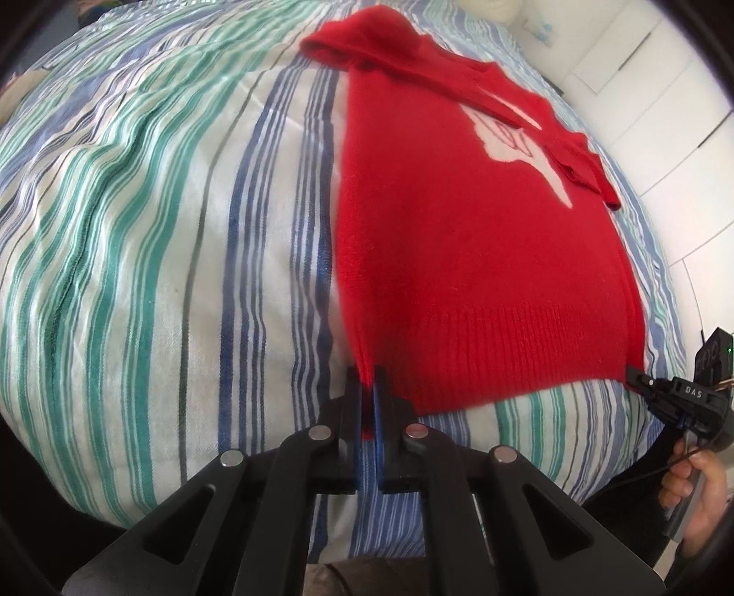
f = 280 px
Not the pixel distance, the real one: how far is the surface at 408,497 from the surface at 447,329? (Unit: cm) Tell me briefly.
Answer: The distance is about 7cm.
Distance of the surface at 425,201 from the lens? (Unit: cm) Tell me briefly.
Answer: It's 14cm away.
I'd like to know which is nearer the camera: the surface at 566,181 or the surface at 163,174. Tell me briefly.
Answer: the surface at 163,174
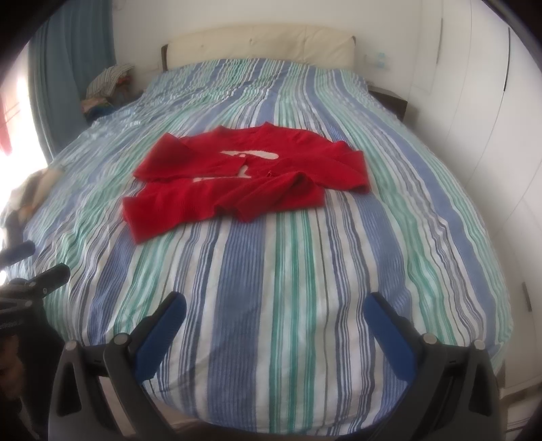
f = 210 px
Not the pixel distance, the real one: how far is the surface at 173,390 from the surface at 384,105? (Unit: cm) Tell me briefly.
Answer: The distance is about 187cm.
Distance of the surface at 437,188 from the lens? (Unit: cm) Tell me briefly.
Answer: It's 35cm away.
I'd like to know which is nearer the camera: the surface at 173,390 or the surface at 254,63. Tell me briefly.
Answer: the surface at 173,390
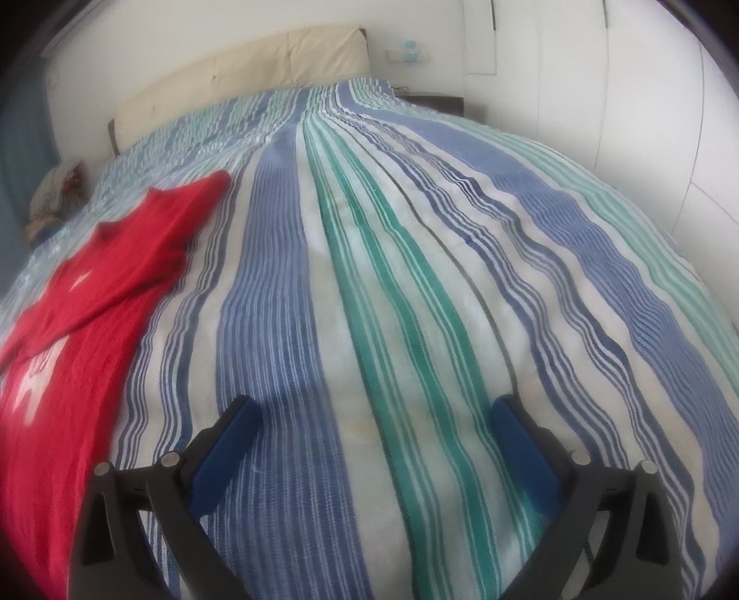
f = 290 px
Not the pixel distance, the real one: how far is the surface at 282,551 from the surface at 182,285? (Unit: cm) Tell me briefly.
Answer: The distance is about 17cm.
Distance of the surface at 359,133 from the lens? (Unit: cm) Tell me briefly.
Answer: It's 33cm away.
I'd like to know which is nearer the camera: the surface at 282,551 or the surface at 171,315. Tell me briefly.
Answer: the surface at 282,551
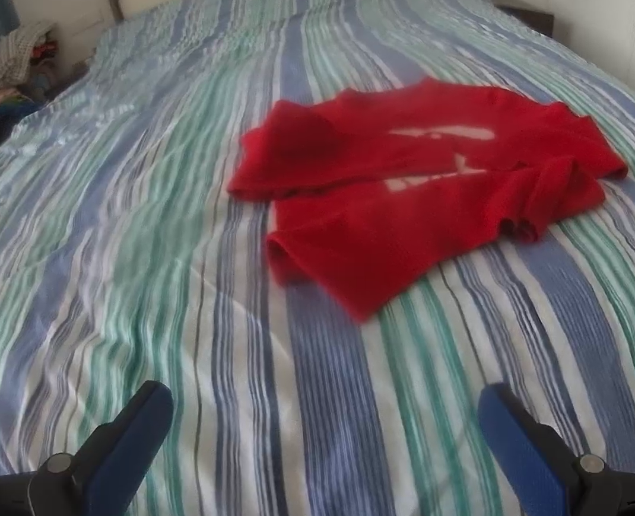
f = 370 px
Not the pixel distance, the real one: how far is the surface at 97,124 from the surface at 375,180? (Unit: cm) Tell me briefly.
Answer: The distance is about 69cm.
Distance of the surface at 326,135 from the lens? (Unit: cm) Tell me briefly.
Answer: It's 40cm away.
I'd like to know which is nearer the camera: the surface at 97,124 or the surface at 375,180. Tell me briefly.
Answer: the surface at 375,180
